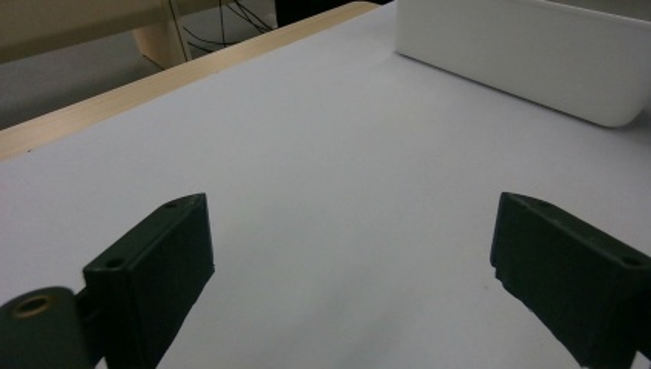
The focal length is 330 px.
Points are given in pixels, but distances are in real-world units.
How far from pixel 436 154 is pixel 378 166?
56 millimetres

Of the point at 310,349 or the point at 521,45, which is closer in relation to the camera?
the point at 310,349

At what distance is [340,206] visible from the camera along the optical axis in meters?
0.253

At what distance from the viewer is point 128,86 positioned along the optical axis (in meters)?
0.405

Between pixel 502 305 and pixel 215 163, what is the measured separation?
0.235 m

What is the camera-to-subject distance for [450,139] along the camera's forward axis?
0.313 metres

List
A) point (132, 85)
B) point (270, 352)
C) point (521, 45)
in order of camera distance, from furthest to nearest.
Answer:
1. point (132, 85)
2. point (521, 45)
3. point (270, 352)

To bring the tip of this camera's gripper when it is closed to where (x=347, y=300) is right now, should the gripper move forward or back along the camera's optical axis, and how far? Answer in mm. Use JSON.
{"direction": "forward", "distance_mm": 86}

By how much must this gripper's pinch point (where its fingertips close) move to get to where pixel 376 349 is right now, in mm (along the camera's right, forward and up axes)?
(18, 67, -82)

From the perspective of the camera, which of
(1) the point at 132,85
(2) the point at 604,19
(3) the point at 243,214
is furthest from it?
(1) the point at 132,85

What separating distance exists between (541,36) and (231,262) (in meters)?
0.335

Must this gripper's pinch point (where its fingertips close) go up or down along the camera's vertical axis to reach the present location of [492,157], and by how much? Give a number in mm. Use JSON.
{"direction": "up", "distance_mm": 31}

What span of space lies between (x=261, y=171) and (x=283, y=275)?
3.95 inches

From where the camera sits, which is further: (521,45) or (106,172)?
(521,45)

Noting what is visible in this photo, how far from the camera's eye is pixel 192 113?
13.27 inches

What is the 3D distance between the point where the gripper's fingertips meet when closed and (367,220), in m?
0.133

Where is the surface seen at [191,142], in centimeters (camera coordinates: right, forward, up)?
(-12.3, 30.4, 3.9)

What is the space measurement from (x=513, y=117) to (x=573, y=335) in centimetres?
31.2

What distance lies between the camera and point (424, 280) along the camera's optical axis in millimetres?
210

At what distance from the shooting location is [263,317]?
0.192 metres

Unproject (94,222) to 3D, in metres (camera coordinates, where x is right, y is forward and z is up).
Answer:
(-0.165, 0.236, -0.027)

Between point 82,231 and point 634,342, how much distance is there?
283 mm

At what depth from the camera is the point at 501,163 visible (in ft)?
0.947

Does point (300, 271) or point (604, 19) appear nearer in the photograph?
point (300, 271)

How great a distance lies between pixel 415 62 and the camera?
0.425 meters

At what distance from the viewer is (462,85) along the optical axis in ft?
1.250

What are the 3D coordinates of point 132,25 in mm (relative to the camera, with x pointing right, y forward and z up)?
(-815, 1398, 674)
